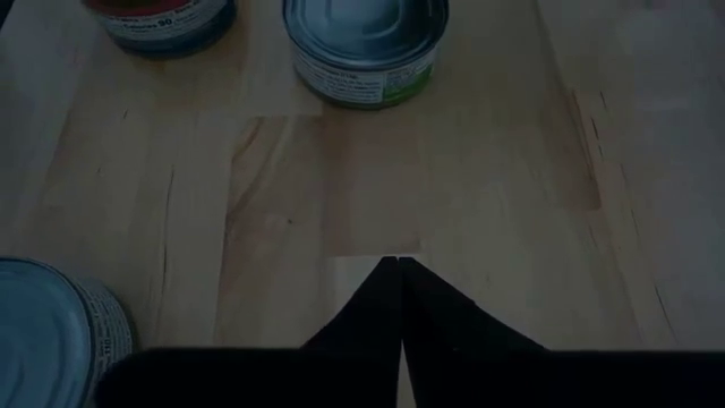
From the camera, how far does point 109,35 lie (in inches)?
8.13

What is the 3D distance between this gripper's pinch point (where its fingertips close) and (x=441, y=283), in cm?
2.6

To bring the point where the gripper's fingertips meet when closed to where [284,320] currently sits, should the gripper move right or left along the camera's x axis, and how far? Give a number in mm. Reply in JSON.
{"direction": "left", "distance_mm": 45}

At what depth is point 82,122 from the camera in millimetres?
195

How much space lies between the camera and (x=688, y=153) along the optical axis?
19.3 cm

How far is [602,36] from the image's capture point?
0.742 feet

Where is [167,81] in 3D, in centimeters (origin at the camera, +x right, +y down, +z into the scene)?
(-11.2, -7.1, 20.7)

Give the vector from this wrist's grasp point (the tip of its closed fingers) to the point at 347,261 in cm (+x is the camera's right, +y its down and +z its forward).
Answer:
(-1.8, 0.7, 5.9)

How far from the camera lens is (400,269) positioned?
9.3 centimetres

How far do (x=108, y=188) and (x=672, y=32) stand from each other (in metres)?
0.34

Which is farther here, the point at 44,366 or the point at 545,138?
the point at 545,138

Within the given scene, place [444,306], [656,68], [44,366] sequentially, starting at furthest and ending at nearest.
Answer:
1. [656,68]
2. [44,366]
3. [444,306]

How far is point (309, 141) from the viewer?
0.19m

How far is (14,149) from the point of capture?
18.8cm

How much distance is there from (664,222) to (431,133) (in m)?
0.12

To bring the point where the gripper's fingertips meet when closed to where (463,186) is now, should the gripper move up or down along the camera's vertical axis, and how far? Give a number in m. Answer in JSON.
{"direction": "up", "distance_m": 0.028}

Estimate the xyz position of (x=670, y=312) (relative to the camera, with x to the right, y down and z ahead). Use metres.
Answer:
(0.135, 0.047, 0.161)

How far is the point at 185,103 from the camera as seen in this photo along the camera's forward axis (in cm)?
20.1

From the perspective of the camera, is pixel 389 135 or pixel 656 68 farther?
pixel 656 68

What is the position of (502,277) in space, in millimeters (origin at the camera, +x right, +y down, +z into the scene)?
(62, 32, 166)

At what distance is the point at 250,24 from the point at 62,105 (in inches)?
4.50

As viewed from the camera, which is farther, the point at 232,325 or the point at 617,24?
the point at 617,24

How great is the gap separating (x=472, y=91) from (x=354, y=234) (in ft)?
0.35

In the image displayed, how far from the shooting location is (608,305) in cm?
16.2

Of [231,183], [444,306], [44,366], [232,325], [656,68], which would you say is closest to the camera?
[444,306]

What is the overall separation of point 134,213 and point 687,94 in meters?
0.31

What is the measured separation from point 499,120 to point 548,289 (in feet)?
0.30
